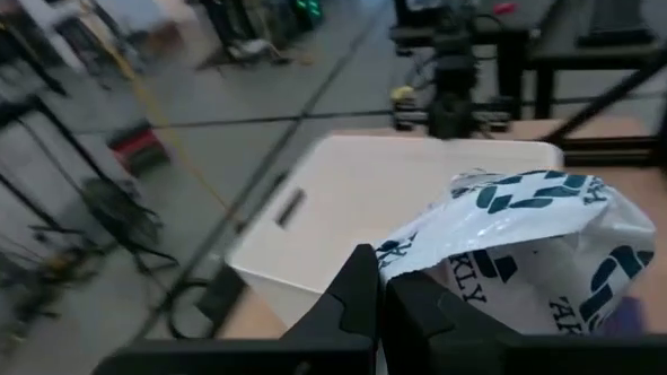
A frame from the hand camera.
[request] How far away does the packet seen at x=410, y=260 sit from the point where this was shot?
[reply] Looks like 0.3 ft.
